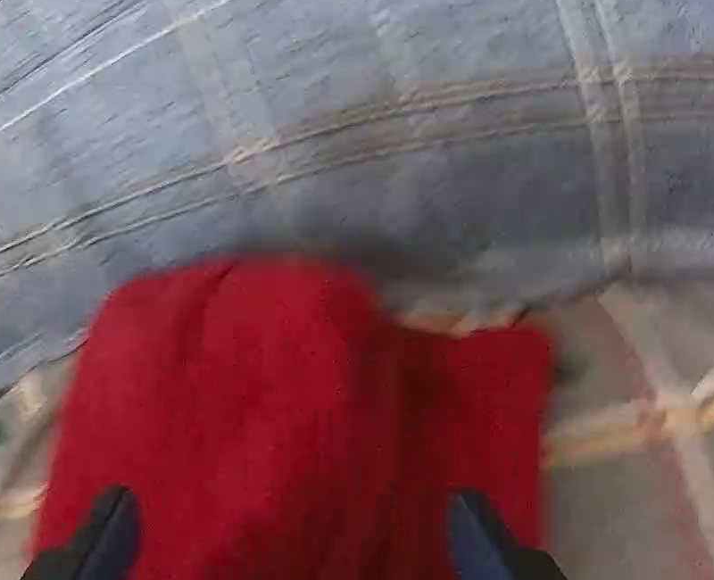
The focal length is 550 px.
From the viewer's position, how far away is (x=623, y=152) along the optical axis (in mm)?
208

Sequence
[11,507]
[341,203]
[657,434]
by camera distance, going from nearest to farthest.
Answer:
[657,434], [341,203], [11,507]

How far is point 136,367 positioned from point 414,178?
0.148 metres

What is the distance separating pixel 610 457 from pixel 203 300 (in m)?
0.181

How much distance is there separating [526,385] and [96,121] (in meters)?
0.241

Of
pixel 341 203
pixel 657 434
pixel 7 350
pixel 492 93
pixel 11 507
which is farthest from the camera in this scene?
pixel 7 350

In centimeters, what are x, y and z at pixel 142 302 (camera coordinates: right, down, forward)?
(-10.5, 0.5, 25.7)

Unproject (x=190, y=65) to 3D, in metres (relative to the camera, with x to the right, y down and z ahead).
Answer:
(-0.074, -0.106, 0.234)

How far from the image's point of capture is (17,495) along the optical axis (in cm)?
30.6

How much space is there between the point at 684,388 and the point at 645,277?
0.209ft

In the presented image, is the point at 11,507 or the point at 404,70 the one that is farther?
the point at 11,507

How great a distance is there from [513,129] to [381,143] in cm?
5.7

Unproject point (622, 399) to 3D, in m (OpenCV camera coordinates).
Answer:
(0.103, 0.039, 0.193)

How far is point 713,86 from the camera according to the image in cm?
17.7

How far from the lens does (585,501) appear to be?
17.2 centimetres

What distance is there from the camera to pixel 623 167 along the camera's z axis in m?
0.212

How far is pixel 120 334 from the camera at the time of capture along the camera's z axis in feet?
0.806

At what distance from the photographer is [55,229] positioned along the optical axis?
11.74 inches

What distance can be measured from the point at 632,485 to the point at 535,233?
0.400ft

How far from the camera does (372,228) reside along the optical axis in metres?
0.262

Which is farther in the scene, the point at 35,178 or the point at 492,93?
the point at 35,178

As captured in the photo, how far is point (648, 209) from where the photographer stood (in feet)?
0.730

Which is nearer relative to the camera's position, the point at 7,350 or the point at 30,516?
the point at 30,516
